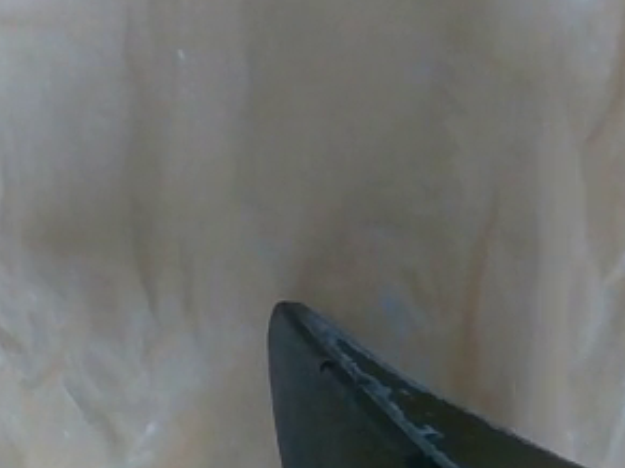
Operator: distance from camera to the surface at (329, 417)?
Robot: 0.117 m.
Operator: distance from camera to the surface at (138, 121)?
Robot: 0.153 m.
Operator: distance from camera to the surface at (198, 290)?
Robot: 0.159 m.
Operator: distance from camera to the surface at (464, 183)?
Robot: 0.148 m.
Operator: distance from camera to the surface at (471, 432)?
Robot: 0.098 m.
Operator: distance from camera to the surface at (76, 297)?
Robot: 0.163 m.
